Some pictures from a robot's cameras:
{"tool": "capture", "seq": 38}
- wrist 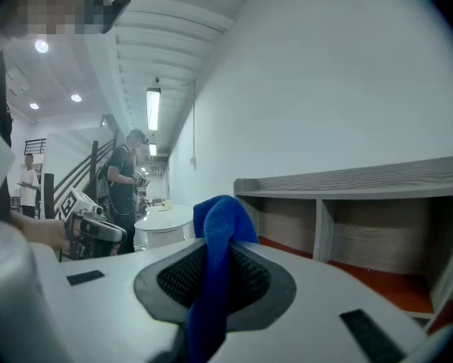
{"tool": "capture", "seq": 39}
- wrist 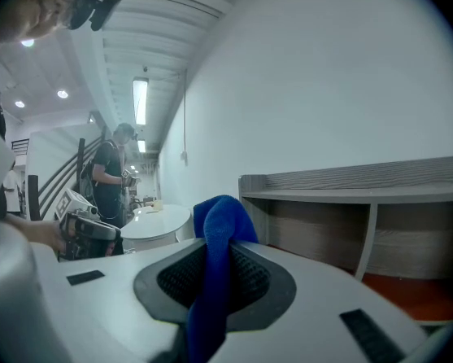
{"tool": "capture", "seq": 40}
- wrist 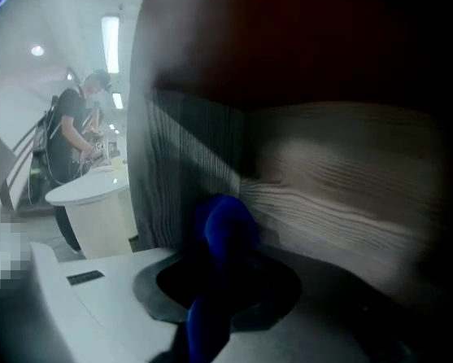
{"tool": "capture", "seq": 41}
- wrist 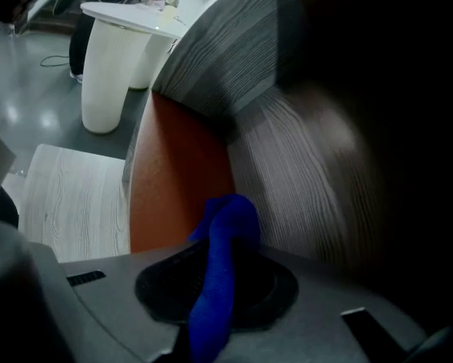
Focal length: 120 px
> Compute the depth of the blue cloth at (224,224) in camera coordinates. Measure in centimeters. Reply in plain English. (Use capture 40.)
From where the picture was taken, the blue cloth at (224,224) is about 10.6 cm away.
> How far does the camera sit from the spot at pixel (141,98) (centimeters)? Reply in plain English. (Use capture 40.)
The picture puts the spot at pixel (141,98) at a depth of 7.7 cm.
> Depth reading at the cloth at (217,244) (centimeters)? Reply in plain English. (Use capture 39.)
The camera sees the cloth at (217,244) at a depth of 9.6 cm.
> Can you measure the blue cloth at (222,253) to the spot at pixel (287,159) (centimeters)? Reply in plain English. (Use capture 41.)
Between the blue cloth at (222,253) and the spot at pixel (287,159), the distance is 11.6 cm.
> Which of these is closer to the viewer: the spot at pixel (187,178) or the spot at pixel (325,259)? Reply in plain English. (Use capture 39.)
Of the two, the spot at pixel (187,178) and the spot at pixel (325,259), the one nearest the camera is the spot at pixel (325,259).
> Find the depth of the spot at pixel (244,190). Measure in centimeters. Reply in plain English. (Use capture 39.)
The depth of the spot at pixel (244,190) is 37.2 cm.
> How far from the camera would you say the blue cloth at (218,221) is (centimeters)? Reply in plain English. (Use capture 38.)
The camera is separated from the blue cloth at (218,221) by 10.6 cm.
